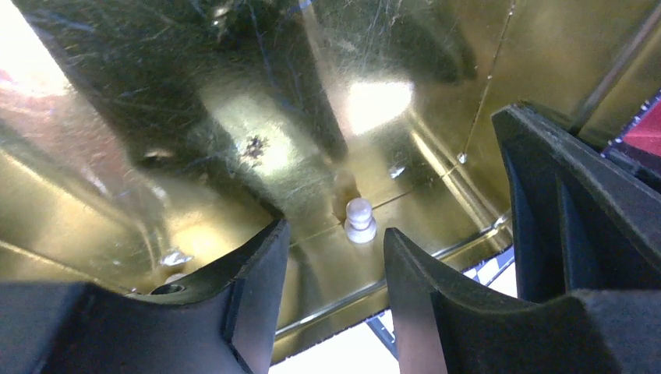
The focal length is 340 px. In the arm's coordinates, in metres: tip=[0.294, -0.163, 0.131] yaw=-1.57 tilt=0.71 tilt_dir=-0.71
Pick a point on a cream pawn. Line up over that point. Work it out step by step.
Cream pawn: at (359, 218)
Where the gripper would land: (322, 221)
Offset right in the image ≈ 0.011 m
Offset up in the image ≈ 0.005 m
Image right, in the arm's axes = (cos(yaw), sin(yaw)) = (cos(-1.57), sin(-1.57)) = (0.001, -1.000)
Image up, in the arm's axes = (-sin(yaw), cos(yaw)) = (1.000, 0.001)
Move = offset right × image right + offset up × image up = 0.011 × (0.001, -1.000) + 0.005 × (1.000, 0.001) = (0.005, -0.011) m
Goal = tip + move = (0.294, -0.163) + (0.005, -0.011) = (0.299, -0.174) m
Length of the move = √(0.005² + (-0.011)²) = 0.012 m
Already lined up (within 0.02 m)? 0.012 < 0.02, so yes
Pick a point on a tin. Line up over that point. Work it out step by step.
Tin: at (195, 117)
Where the gripper would land: (322, 221)
Offset right in the image ≈ -0.053 m
Offset up in the image ≈ 0.055 m
Image right, in the arm's axes = (cos(yaw), sin(yaw)) = (cos(-1.57), sin(-1.57)) = (0.001, -1.000)
Image up, in the arm's axes = (-sin(yaw), cos(yaw)) = (1.000, 0.001)
Move = offset right × image right + offset up × image up = -0.053 × (0.001, -1.000) + 0.055 × (1.000, 0.001) = (0.055, 0.053) m
Goal = tip + move = (0.294, -0.163) + (0.055, 0.053) = (0.349, -0.110) m
Length of the move = √(0.055² + 0.053²) = 0.076 m
Already lined up (within 0.02 m)? 0.076 ≥ 0.02, so no
